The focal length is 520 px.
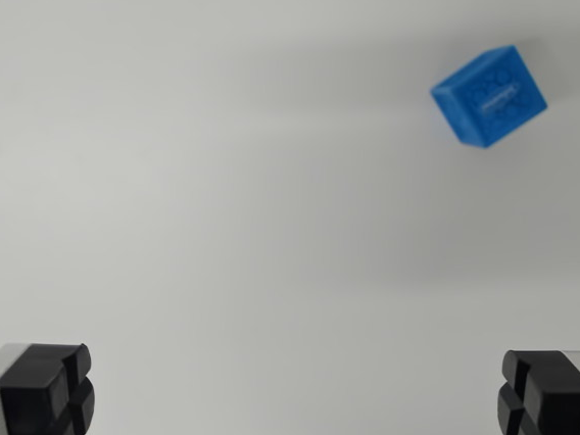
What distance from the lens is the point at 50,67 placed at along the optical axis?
0.420 meters

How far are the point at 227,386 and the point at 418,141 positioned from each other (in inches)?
11.05

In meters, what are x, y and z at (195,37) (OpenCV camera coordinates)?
(-0.074, -0.142, 0.415)

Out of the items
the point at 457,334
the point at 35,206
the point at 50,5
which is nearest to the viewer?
the point at 50,5

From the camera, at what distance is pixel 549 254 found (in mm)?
457

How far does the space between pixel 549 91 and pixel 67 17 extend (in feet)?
1.281

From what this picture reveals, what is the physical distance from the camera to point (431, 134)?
433 mm

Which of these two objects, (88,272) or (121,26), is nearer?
(121,26)

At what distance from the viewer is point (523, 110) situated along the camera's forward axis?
1.247 feet

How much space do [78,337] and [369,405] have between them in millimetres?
274

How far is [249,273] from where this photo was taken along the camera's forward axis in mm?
458

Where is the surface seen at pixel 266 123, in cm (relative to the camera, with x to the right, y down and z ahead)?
(-2.0, -7.8, 43.0)

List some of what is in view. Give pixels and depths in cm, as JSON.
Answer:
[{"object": "blue cube", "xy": [490, 95], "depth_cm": 37.9}]

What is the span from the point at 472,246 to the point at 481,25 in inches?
7.28

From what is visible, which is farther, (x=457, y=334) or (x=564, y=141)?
(x=457, y=334)

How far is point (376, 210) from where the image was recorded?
17.60 inches

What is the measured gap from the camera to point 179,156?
0.435 metres

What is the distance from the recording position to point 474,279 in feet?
1.514
